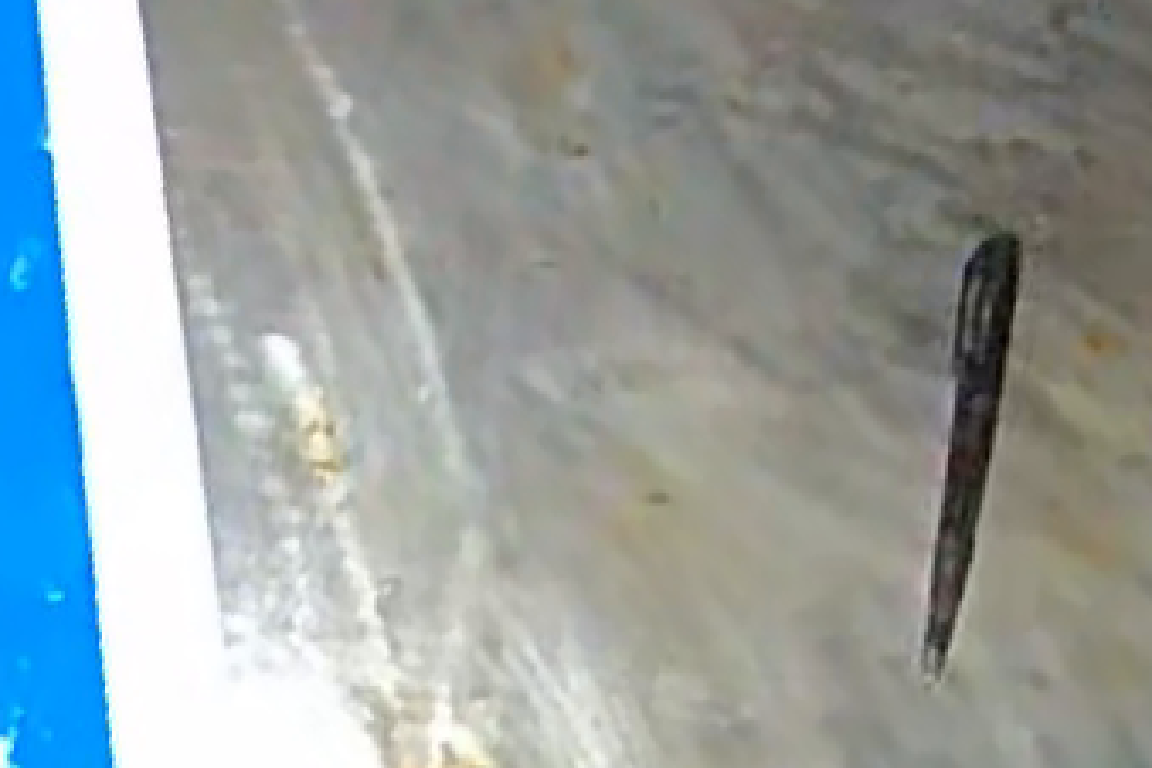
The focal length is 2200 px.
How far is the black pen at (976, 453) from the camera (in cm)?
58.4
